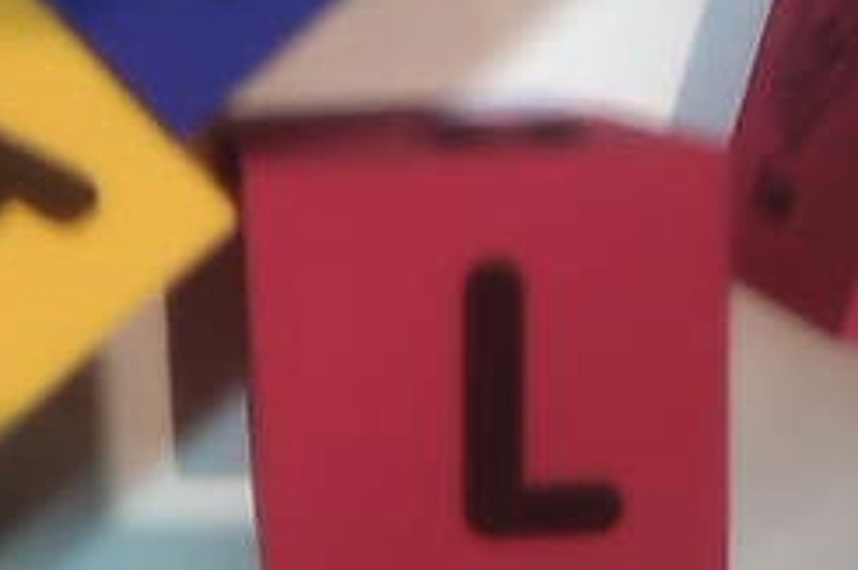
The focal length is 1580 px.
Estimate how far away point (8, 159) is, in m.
0.159
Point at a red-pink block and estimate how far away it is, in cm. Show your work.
Pixel: (488, 302)
Edge pixels: (253, 371), (725, 352)
Size in pixels = √((725 − 253)² + (371 − 352)²) = 472 px
Actual size ≈ 4.9 cm
Distance = focal length × actual size ÷ size in pixels = 1580 × 4.9 ÷ 472 = 16.4 cm
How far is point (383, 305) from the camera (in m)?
0.165
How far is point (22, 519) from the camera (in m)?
0.220
